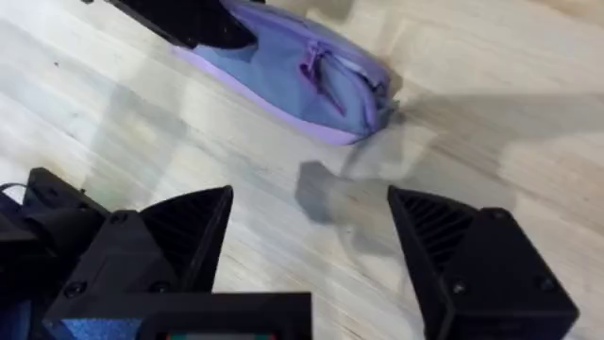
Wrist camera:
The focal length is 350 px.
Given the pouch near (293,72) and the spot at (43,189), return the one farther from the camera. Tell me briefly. Looks like the spot at (43,189).
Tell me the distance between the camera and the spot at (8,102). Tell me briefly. 457 millimetres or so.
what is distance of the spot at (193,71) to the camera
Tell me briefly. Roughly 367 millimetres from the viewpoint.
